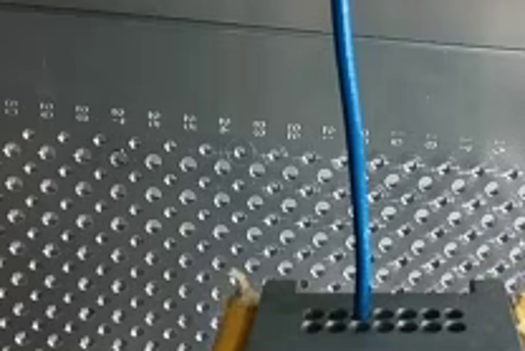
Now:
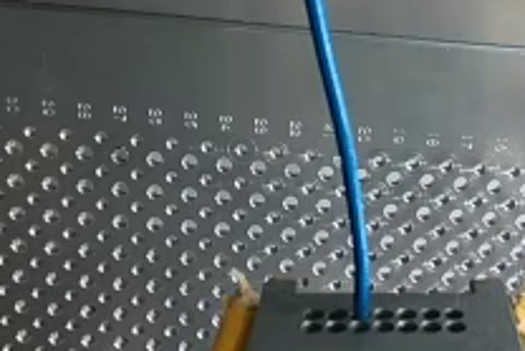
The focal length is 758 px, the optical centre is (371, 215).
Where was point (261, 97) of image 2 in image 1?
[260, 98]
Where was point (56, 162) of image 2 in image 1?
[55, 165]
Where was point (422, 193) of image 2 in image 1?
[421, 195]
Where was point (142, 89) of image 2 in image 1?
[140, 91]
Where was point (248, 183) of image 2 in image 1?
[247, 185]
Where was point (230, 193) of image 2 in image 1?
[229, 195]
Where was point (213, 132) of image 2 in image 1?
[212, 135]
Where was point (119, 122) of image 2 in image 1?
[118, 124]
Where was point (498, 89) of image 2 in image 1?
[496, 92]
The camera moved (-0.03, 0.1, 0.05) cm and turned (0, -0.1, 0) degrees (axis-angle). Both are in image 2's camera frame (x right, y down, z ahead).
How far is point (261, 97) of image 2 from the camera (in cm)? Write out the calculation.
In image 1: (260, 98)
Lens distortion: small
Without the rotation = (260, 98) rotated by (0, 0.1, 0) degrees = (261, 98)
Disparity in y = 98 - 97 = 1 px, too small to triangulate
Depth by eye ≈ 43.1 cm
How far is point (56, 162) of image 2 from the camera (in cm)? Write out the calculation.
In image 1: (55, 165)
Lens distortion: small
Without the rotation = (55, 165) rotated by (0, 0.1, 0) degrees = (57, 165)
Disparity in y = 165 - 162 = 3 px, too small to triangulate
Depth by eye ≈ 44.1 cm
